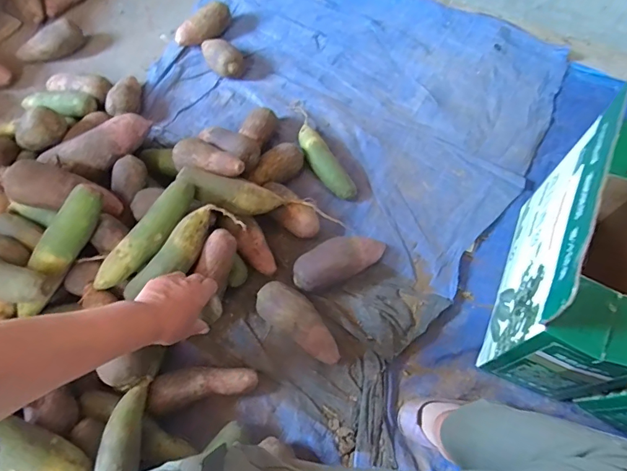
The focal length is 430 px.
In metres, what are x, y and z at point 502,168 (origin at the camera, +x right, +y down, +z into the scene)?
(0.384, -0.137, 0.885)

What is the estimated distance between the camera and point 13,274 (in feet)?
2.045

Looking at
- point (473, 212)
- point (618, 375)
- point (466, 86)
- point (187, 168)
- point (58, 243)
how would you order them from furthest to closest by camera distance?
point (466, 86) → point (473, 212) → point (187, 168) → point (58, 243) → point (618, 375)

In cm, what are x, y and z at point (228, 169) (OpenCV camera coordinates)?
(-15.0, -11.6, 76.6)

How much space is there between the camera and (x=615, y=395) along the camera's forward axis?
1.964 ft

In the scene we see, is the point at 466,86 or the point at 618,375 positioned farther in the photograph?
the point at 466,86

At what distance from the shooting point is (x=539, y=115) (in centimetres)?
92.2

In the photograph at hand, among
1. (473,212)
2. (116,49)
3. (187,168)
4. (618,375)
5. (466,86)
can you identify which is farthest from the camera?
(116,49)

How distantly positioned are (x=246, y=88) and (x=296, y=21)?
23.6cm

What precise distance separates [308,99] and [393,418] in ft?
2.234

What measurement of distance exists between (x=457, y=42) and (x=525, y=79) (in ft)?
0.572

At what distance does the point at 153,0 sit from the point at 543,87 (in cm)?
98.5

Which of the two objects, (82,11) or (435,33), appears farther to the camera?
(82,11)

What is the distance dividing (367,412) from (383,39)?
2.710 ft

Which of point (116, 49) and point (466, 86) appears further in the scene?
point (116, 49)

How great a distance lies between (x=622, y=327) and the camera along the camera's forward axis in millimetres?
496

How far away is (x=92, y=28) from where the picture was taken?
43.72 inches

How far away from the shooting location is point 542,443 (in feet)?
1.241

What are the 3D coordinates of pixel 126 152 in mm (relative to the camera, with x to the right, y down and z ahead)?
(-344, -154, 801)

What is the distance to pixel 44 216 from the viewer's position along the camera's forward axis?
0.748 metres

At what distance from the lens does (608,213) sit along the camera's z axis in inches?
29.98

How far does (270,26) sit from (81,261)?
0.728 metres

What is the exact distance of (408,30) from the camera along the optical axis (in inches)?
40.94
